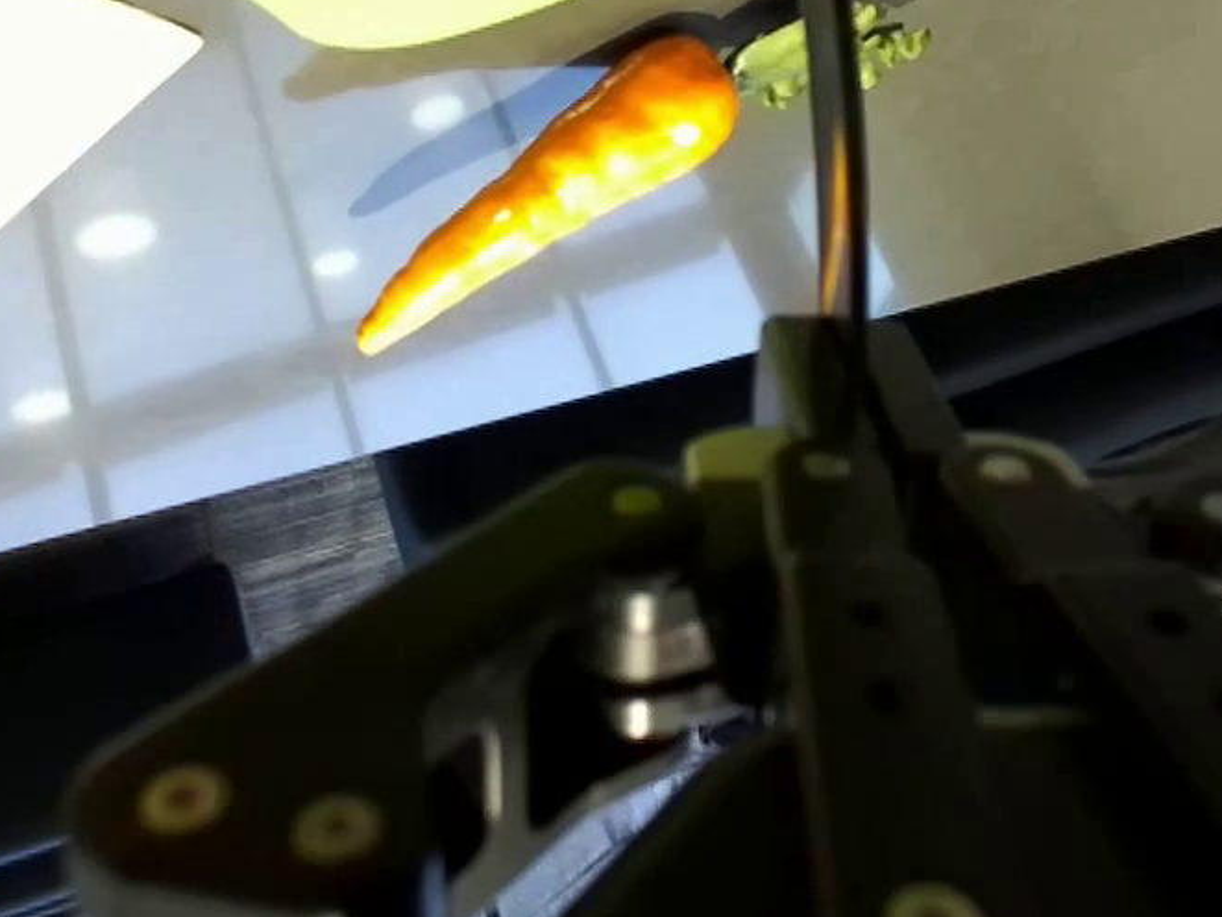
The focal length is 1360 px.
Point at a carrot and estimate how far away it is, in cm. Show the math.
Location: (644, 128)
Edge pixels: (376, 302), (723, 70)
Span in pixels = sqrt((723 - 376)^2 + (302 - 70)^2) = 417 px
Real span ≈ 12.7 cm
Distance from the camera = focal length * real span / span in pixels = 1360 * 12.7 / 417 = 41.4 cm
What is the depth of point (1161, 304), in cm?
212.9
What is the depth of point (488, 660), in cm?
9.8
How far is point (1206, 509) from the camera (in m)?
0.120
